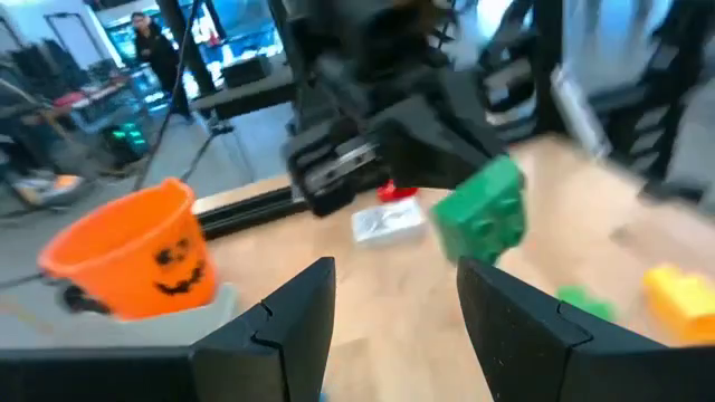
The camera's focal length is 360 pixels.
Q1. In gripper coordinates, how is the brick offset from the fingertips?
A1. right by 0.040 m, up by 0.001 m, forward by 0.044 m

